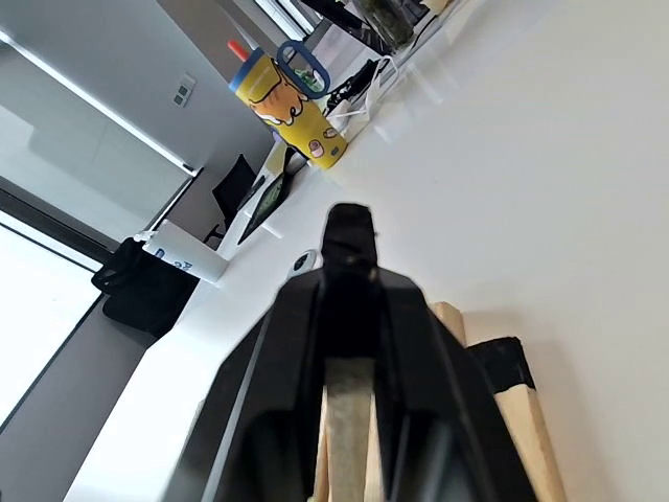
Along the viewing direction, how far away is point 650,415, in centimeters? Depth: 10.3 cm.
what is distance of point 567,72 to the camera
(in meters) Close to 0.233 m.
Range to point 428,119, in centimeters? Around 37.4 cm.
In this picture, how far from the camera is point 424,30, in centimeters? About 63.0 cm.
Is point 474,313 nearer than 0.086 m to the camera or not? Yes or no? No.
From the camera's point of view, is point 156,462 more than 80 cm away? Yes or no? No.
